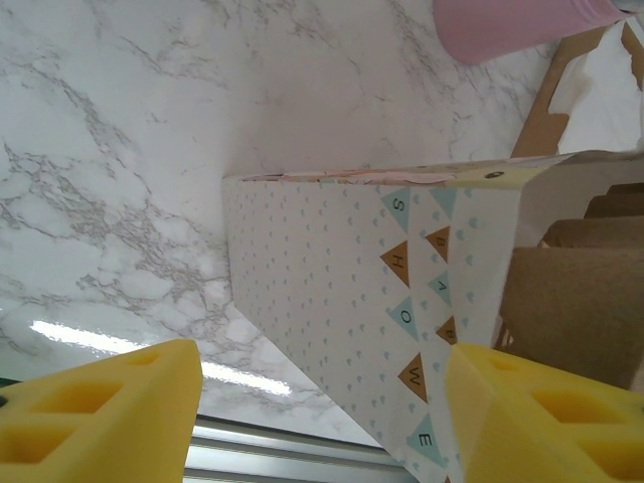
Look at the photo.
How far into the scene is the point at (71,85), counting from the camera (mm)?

272 mm

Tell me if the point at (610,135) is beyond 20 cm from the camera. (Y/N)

Y

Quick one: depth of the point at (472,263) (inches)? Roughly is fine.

4 in

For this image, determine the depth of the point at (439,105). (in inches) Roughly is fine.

17 in

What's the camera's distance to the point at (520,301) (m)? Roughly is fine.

0.10 m

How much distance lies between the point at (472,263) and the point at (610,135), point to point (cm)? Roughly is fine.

56 cm

